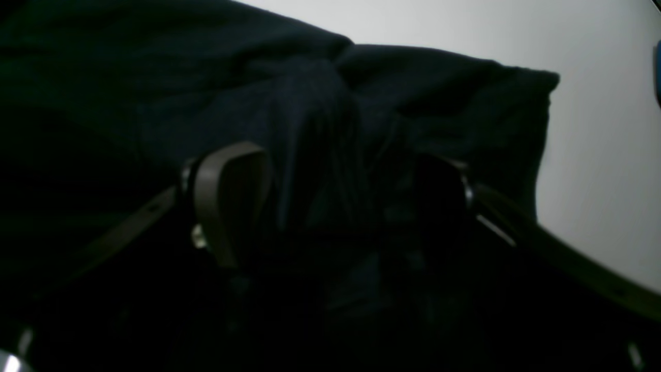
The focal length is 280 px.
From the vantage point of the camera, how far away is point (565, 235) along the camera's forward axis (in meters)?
0.221

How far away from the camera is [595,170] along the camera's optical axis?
236mm

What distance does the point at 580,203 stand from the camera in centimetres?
22.7

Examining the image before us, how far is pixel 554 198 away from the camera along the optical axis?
0.223 metres

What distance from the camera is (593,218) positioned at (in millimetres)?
228

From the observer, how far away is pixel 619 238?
233 millimetres

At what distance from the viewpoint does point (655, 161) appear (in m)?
0.254

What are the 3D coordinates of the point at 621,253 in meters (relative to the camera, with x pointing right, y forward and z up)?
(0.242, 0.232, -0.056)

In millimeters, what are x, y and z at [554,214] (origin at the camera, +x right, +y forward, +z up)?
(176, 221, -22)

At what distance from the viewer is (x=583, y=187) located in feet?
0.756

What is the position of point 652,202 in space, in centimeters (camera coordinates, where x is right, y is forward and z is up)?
(28.7, 24.7, -1.4)

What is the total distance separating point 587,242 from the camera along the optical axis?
0.738ft
